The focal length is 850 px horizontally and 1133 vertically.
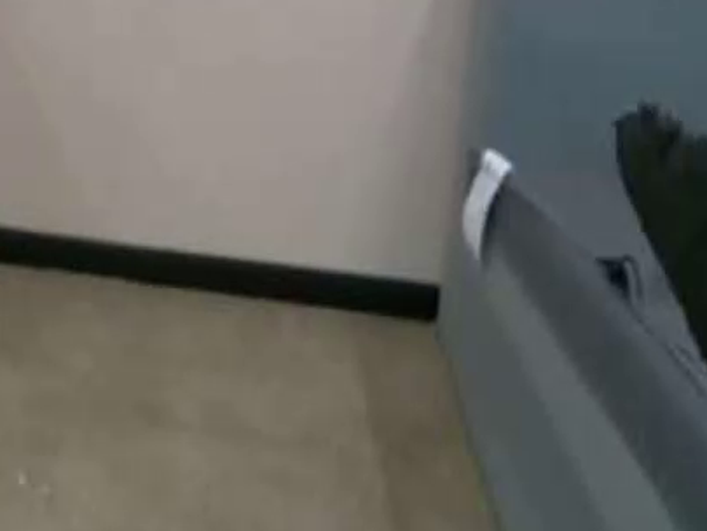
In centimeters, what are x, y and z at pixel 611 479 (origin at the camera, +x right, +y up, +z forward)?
(19.1, -12.0, 71.8)

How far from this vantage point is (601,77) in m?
1.228

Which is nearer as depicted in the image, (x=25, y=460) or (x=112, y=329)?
(x=25, y=460)

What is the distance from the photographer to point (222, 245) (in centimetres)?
140.4

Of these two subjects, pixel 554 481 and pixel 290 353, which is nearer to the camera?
pixel 554 481

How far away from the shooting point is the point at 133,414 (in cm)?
109.8

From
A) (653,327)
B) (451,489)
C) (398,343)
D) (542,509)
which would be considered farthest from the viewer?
(398,343)

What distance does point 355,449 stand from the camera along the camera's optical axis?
114.1 centimetres

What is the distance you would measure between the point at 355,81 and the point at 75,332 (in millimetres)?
528

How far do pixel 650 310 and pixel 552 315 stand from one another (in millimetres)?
141

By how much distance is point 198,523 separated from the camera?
3.137 ft

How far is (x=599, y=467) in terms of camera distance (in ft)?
2.442

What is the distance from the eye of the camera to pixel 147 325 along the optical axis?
4.213ft

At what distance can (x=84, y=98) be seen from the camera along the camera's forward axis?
4.327 feet

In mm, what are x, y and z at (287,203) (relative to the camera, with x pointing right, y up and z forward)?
(-112, 77, 1400)

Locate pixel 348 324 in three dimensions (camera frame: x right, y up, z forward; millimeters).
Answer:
(-15, -69, 1408)

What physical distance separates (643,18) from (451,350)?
431 mm

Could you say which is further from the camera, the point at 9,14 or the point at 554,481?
the point at 9,14

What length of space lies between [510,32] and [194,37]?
47.5 centimetres

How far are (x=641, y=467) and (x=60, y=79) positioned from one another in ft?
3.214

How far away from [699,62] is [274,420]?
67.0 cm

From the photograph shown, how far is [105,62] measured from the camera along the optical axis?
4.296 feet

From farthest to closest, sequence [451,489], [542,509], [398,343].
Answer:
[398,343], [451,489], [542,509]
